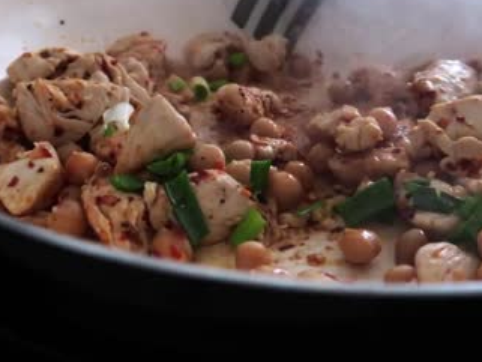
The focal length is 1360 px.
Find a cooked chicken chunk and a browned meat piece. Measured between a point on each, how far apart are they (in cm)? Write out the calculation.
Cooked chicken chunk: at (63, 107), depth ≈ 39.1 cm
Browned meat piece: at (443, 83), depth ≈ 41.6 cm
Gap across the image ≈ 11.4 cm
Depth gap = 41.6 − 39.1 = 2.5 cm
Total distance = √(gap across the image² + depth gap²) = √(11.4² + 2.5²) = 11.7 cm
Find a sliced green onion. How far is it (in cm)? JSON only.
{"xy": [186, 208], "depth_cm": 35.8}
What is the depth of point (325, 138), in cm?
39.9
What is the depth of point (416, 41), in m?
0.457
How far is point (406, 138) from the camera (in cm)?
39.2
